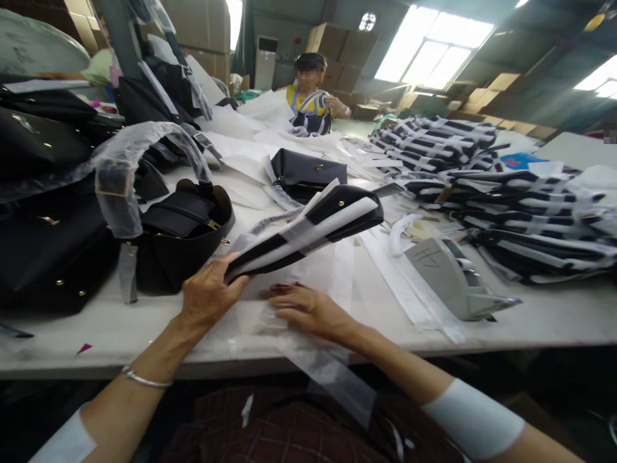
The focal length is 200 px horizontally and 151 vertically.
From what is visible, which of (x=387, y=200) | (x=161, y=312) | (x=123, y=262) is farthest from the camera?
(x=387, y=200)

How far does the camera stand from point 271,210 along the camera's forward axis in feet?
1.894

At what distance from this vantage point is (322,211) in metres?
0.284

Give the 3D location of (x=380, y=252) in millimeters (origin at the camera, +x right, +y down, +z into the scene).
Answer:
(184, 71, 569)

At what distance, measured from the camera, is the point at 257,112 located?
81.6 centimetres

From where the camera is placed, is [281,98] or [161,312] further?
[281,98]

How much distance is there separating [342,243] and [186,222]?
15.57 inches

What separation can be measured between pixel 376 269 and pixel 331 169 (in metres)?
0.448

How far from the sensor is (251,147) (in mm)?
699

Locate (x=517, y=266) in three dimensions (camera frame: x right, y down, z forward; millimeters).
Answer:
(540, 118, 631)

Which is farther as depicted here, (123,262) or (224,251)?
(224,251)

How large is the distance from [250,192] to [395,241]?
466mm

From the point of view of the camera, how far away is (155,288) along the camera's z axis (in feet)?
1.017

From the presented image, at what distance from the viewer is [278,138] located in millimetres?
839

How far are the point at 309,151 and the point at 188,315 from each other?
91.7 cm

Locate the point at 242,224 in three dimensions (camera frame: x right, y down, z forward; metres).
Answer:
(-0.176, -0.025, 0.506)

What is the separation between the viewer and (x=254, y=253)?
30.3 cm

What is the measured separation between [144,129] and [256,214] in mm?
385

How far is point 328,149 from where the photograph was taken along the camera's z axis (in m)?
1.016

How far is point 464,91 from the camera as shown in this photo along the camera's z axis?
22.050ft

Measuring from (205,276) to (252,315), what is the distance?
14.1cm

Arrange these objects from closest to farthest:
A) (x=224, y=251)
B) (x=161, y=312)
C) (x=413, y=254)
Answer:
1. (x=161, y=312)
2. (x=224, y=251)
3. (x=413, y=254)

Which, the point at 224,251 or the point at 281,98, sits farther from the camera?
the point at 281,98
